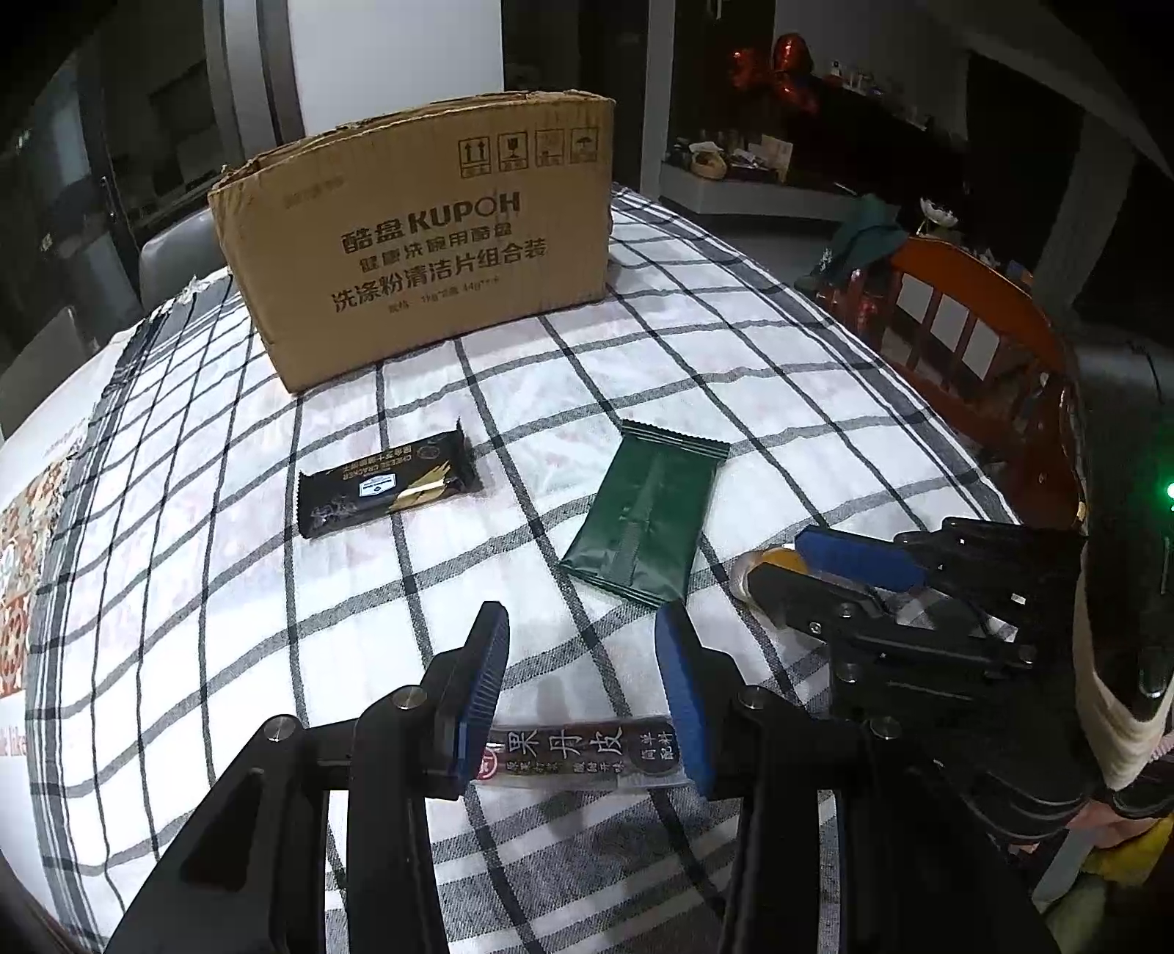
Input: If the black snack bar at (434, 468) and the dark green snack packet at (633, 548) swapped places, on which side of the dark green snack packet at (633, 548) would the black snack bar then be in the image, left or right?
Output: Right.
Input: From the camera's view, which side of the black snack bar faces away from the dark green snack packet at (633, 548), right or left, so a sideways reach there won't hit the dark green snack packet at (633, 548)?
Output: Left.
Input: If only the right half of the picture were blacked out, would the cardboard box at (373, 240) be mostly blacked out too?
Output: No.
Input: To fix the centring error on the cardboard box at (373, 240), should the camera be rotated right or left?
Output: Left.
